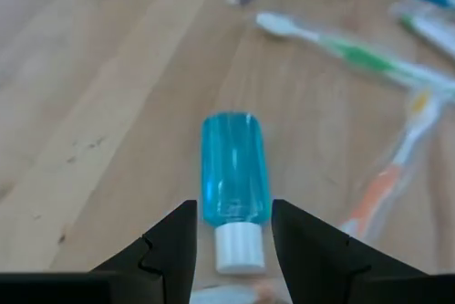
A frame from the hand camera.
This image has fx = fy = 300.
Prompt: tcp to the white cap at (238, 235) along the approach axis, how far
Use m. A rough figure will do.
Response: 0.02 m

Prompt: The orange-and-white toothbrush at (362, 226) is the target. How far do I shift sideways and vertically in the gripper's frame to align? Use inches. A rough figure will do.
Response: 3 in right and 1 in down

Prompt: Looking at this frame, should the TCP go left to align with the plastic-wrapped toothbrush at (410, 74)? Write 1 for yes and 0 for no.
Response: 0

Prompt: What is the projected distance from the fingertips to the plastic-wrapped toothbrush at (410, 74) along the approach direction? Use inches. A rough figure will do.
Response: 5 in

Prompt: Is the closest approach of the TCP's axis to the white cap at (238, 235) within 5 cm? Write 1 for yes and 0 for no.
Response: 1

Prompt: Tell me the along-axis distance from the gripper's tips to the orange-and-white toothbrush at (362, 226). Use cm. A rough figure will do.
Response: 3 cm

